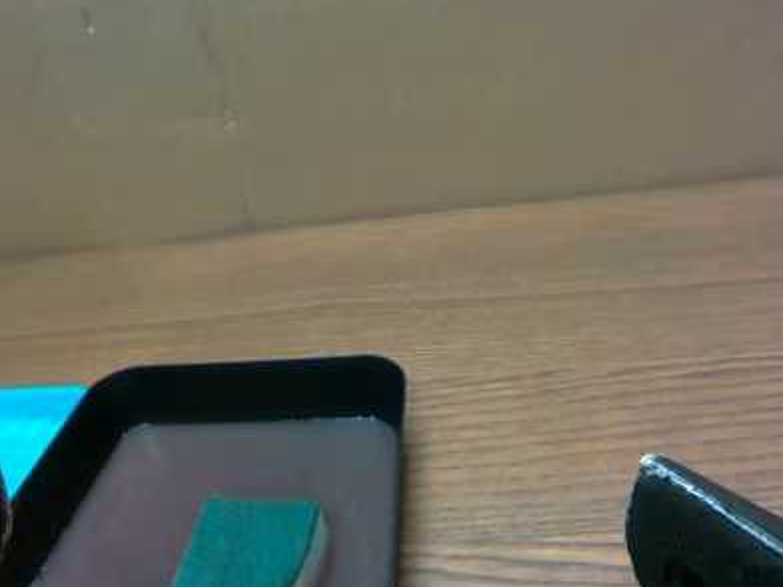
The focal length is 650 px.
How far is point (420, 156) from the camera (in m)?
0.600
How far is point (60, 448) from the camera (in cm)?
34.4
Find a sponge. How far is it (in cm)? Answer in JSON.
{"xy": [244, 550], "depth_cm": 27.1}
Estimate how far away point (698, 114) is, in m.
0.550
